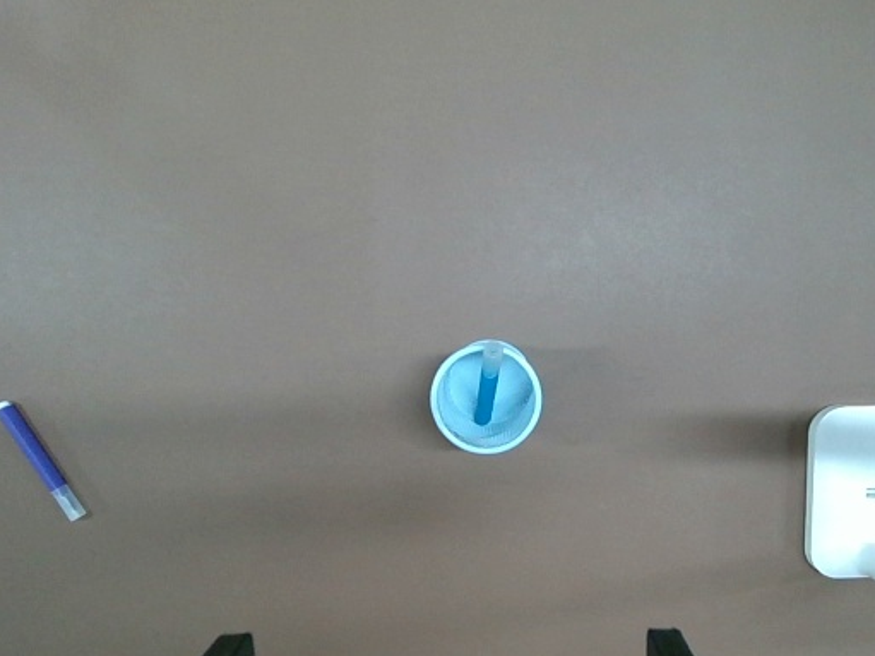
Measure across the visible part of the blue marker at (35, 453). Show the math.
Actual span ≈ 13.1 cm
Opposite edges: (2, 403), (79, 518)
Span in the image = √((79 - 2)² + (518 - 403)²) = 138 px
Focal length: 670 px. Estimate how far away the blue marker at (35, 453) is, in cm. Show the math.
Depth = focal length · actual span / span in the image = 670 · 13.1 / 138 = 63.6 cm
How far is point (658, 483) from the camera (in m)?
0.64
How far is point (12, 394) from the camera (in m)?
0.64
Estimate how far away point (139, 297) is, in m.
0.62
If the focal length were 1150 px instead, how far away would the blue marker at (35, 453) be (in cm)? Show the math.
Depth = focal length · actual span / span in the image = 1150 · 13.1 / 138 = 109.2 cm
